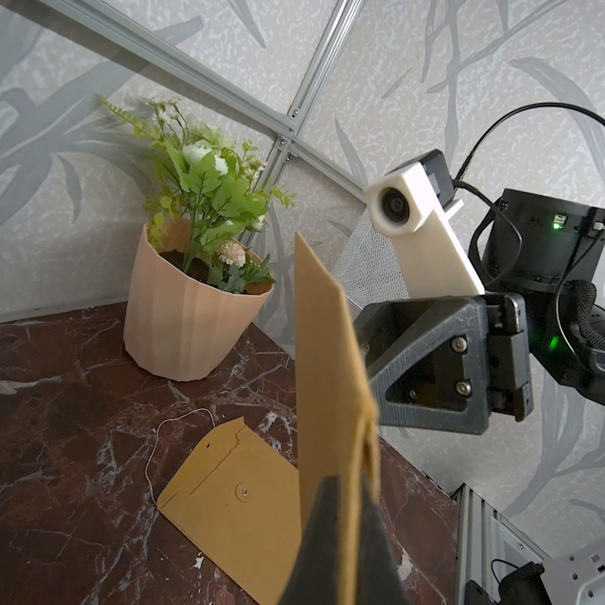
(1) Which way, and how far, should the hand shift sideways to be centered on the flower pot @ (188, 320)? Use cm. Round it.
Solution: left: 22 centimetres
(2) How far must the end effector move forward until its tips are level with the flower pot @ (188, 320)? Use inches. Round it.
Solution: around 13 inches
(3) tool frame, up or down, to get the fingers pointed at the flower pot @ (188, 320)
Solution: down
